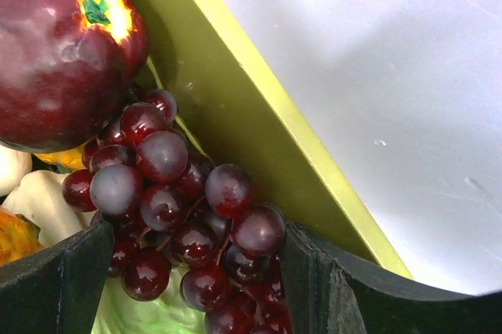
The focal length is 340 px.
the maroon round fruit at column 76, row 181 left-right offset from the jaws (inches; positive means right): -2.0
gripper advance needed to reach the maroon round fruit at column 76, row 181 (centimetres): 1.3
